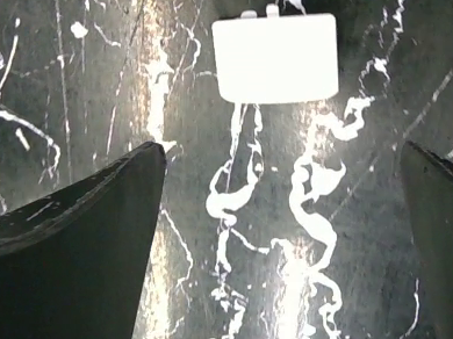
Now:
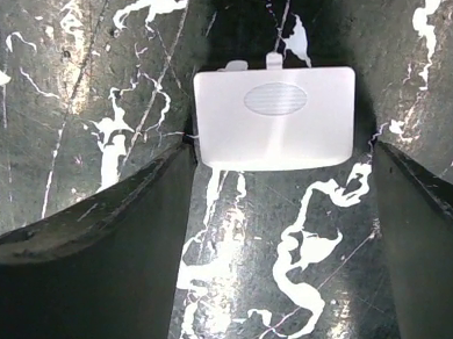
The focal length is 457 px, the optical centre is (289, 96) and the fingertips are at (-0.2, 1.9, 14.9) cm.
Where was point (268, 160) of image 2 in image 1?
[271, 95]
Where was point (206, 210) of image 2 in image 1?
[231, 142]
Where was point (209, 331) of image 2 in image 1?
[239, 260]
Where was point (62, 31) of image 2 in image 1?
out of view
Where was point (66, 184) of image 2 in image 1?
[126, 118]
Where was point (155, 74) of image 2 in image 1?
[188, 25]
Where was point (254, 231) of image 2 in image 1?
[271, 162]
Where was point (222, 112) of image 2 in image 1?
[234, 54]
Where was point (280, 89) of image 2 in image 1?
[277, 34]
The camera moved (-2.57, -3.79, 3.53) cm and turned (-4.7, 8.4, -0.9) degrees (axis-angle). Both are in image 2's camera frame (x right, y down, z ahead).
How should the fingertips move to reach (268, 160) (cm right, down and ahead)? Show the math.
In image 1: (271, 95)
Lens distortion: small
With the camera's turn undone = (271, 95) rotated by (4.7, -8.4, 0.9) degrees = (203, 56)
Shift in y = 56 - 160 = -104 px
Pixels from centre = 56 - 96 = -40 px
Depth = (focal length · move down - pixels from centre · move ahead) / shift = (457 · (-3.79) - (-40) · 3.53) / (-104) = (-1732.03 - (-141.2)) / (-104) = -1590.83 / (-104) = 15.3 cm
Right of the camera = (x - centre x) · depth / focal length = (268 - 289) · 15.3 / 457 = -0.7 cm
Down from the camera = (y - centre y) · depth / focal length = (160 - 96) · 15.3 / 457 = 2.1 cm
From the fingertips = (right, down, depth) - fingertips = (-0.7, 2.1, 15.3) - (-0.2, 1.9, 14.9) = (-0.5, 0.2, 0.4) cm
If I closed now, would that point be between the fingertips? yes
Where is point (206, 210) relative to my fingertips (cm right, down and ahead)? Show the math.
In image 1: (231, 142)
Lens distortion: small
With the camera's turn undone = (231, 142) rotated by (4.7, -8.4, 0.9) degrees = (161, 104)
Shift in y = 104 - 210 = -106 px
Pixels from centre = 104 - 96 = 8 px
Depth = (focal length · move down - pixels from centre · move ahead) / shift = (457 · (-3.79) - 8 · 3.53) / (-106) = (-1732.03 - 28.24) / (-106) = -1760.27 / (-106) = 16.6 cm
Right of the camera = (x - centre x) · depth / focal length = (206 - 289) · 16.6 / 457 = -3.0 cm
Down from the camera = (y - centre y) · depth / focal length = (210 - 96) · 16.6 / 457 = 4.1 cm
From the fingertips = (right, down, depth) - fingertips = (-3.0, 4.1, 16.6) - (-0.2, 1.9, 14.9) = (-2.8, 2.2, 1.7) cm
If I closed now, would that point be between the fingertips? no
